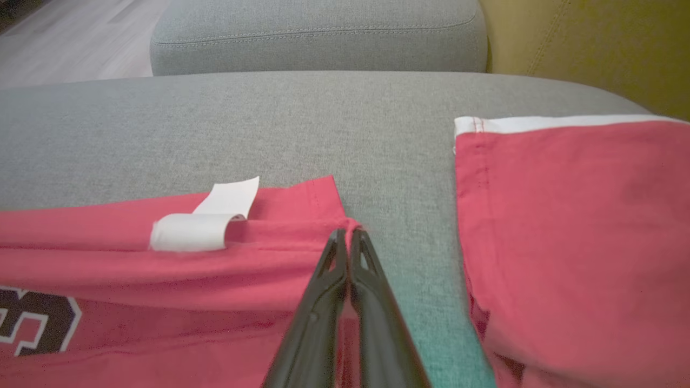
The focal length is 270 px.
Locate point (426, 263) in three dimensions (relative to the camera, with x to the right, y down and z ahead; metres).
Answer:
(0.043, 0.037, 0.138)

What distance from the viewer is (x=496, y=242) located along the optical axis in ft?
0.427

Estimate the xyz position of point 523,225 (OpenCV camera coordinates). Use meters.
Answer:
(0.090, 0.016, 0.132)

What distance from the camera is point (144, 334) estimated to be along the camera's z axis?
0.379ft

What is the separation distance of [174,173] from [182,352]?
11.8 centimetres

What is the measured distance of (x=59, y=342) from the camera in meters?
0.116

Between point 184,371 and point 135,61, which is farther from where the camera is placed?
point 135,61

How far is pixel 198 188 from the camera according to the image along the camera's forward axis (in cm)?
17.2

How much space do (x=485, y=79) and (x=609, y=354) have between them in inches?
9.63

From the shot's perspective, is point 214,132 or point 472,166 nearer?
point 472,166

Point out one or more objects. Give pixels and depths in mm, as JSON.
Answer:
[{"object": "yellow cushion", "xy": [594, 48], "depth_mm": 310}]

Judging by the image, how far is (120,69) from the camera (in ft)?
3.511

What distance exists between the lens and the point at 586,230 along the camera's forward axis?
0.118 meters

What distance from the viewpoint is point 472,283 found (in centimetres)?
11.7

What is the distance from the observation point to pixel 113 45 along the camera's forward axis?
1203 millimetres

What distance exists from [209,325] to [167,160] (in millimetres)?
128

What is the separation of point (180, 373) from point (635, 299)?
0.627 feet
